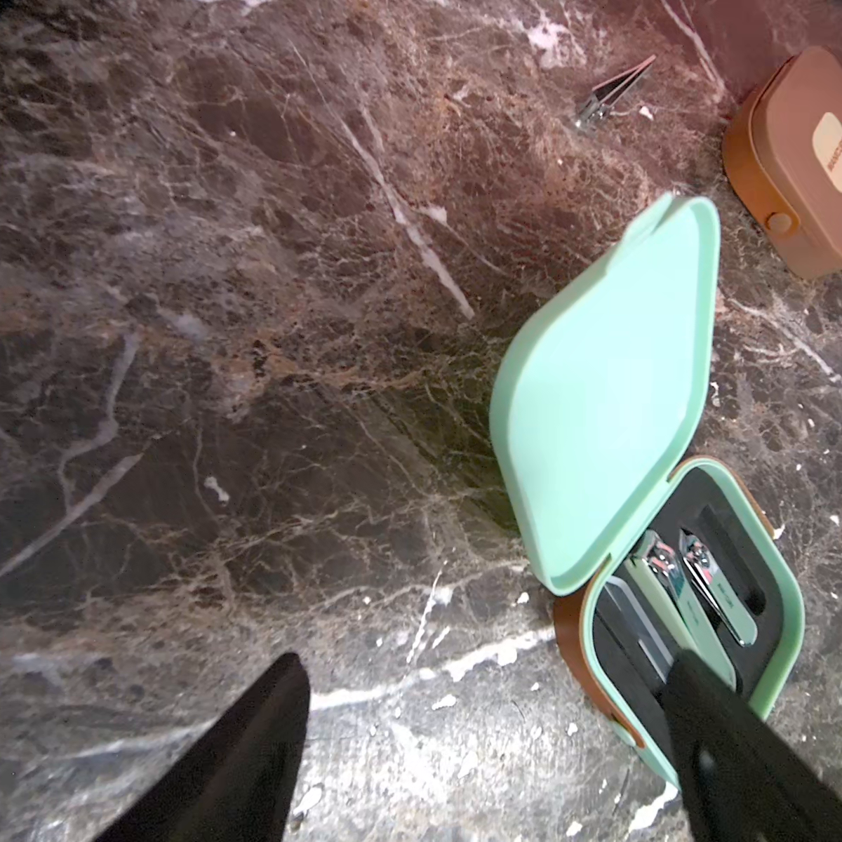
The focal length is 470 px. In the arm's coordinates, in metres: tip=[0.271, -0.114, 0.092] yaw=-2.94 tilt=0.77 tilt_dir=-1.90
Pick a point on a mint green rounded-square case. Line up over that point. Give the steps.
Mint green rounded-square case: pixel (609, 379)
Going straight down, the gripper lands at: (383, 601)
Gap right in the image ≈ 0.054 m
Gap up in the image ≈ 0.068 m
Image right, in the arm's axes = (cos(yaw), sin(yaw)) = (cos(-2.94), sin(-2.94)) = (-0.980, -0.200)
Image up, in the arm's axes = (-sin(yaw), cos(yaw)) = (0.200, -0.980)
Move = gap right * image right + gap up * image up = 0.054 * (-0.980, -0.200) + 0.068 * (0.200, -0.980) = (-0.039, -0.077) m
New position = tip + move = (0.271, -0.114) + (-0.039, -0.077) = (0.232, -0.191) m
Length of the move = sqrt((-0.039)^2 + (-0.077)^2) = 0.086 m
Already lined up (within 0.02 m)? 0.086 >= 0.02, so no
